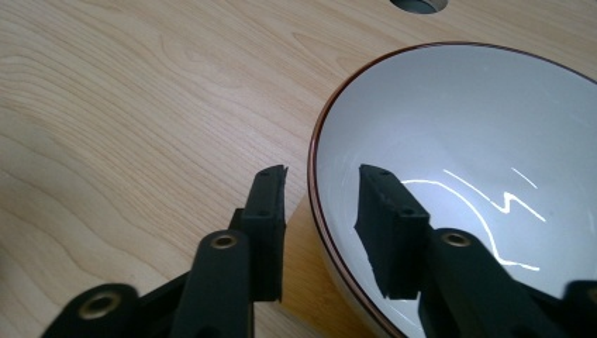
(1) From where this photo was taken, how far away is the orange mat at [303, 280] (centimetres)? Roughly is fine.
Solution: roughly 14cm
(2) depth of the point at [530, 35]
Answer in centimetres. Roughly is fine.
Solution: roughly 23cm
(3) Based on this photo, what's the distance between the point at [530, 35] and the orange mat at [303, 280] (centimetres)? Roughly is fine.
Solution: roughly 24cm
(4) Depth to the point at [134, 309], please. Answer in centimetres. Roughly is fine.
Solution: roughly 5cm
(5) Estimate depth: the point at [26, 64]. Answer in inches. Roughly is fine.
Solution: roughly 8in
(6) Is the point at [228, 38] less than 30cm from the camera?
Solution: yes
